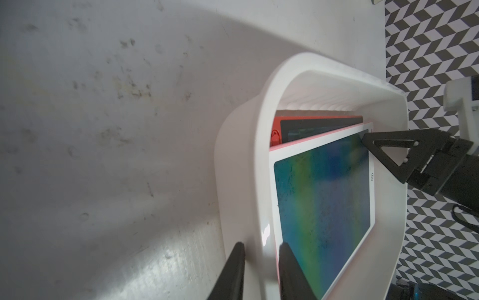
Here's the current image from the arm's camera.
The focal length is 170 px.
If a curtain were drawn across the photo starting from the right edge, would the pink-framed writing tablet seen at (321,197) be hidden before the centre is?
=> yes
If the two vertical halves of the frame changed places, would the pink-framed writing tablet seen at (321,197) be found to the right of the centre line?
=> no
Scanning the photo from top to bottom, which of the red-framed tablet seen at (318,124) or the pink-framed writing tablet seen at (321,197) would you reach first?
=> the red-framed tablet
